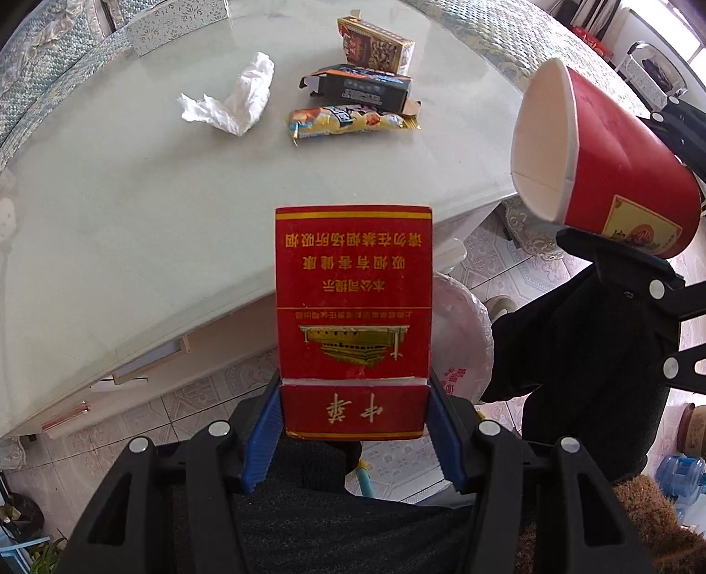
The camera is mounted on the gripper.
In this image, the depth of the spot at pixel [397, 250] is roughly 96mm.
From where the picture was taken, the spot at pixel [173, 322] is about 180mm away.
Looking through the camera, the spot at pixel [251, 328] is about 531mm away.
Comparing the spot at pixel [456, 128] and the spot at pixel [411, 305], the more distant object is the spot at pixel [456, 128].
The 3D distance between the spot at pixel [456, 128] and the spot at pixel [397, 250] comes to 211mm.
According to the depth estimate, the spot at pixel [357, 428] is 99mm from the camera.
